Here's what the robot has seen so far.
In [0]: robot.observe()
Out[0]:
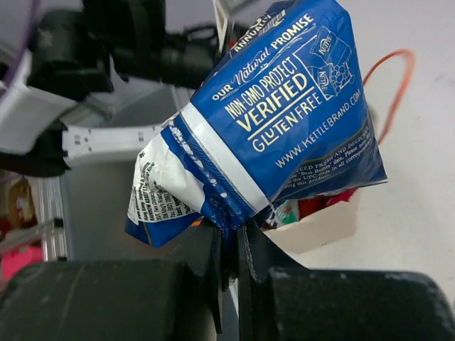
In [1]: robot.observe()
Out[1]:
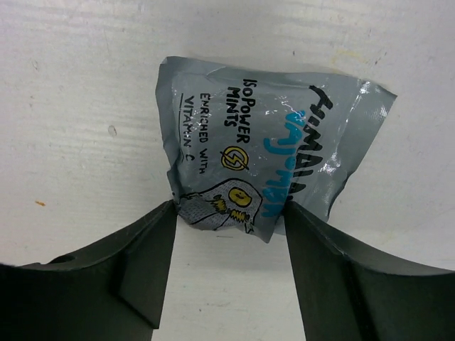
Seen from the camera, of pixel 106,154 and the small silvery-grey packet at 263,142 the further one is pixel 106,154.
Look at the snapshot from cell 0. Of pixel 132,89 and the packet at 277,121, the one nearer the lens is the packet at 277,121.
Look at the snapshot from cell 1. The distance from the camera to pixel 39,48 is 11.7 cm.
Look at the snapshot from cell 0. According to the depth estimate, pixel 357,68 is 10.8 cm from the camera.
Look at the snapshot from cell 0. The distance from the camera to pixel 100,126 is 81.3 cm.
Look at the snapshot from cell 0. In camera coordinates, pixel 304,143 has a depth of 10.4 cm.
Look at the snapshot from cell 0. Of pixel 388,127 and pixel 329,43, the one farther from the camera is pixel 388,127.
